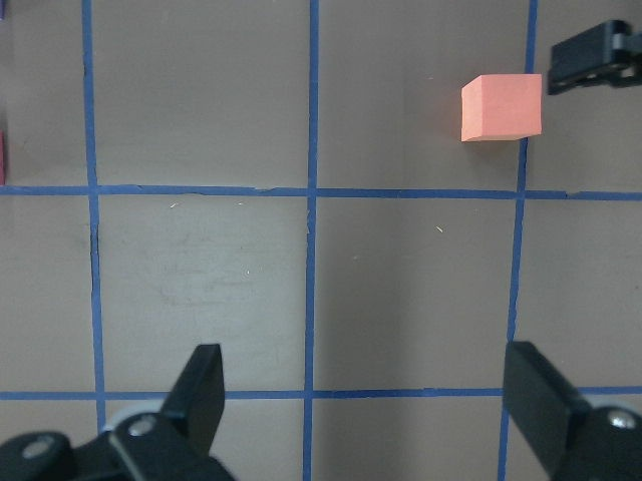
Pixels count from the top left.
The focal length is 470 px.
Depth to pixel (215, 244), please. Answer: 52.5 centimetres.
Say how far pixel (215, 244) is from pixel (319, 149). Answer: 15.7 centimetres.
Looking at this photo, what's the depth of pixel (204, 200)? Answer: 51.9 centimetres.
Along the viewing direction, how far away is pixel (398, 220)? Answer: 53.4 centimetres.
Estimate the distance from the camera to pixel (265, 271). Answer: 53.2 centimetres.
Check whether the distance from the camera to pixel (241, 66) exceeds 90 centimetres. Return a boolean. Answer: False
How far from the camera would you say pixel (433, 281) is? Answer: 54.4 centimetres.
